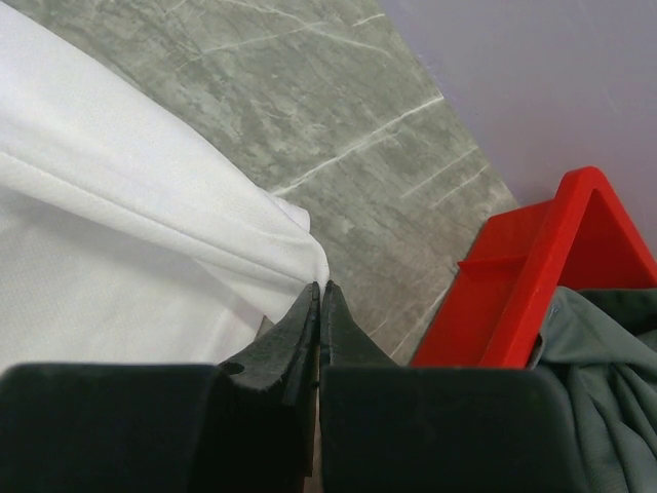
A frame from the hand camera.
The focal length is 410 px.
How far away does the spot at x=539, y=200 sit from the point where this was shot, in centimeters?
Maybe 31.4 centimeters.
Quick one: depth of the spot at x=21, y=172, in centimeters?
The depth is 13.8 centimeters.
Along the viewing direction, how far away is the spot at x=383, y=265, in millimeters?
Estimated at 242 millimeters.
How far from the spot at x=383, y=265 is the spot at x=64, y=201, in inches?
Somewhere around 6.4 inches.
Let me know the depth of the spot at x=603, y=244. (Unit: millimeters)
It's roughly 260 millimeters from the lens.
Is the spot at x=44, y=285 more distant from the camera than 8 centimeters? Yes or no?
yes
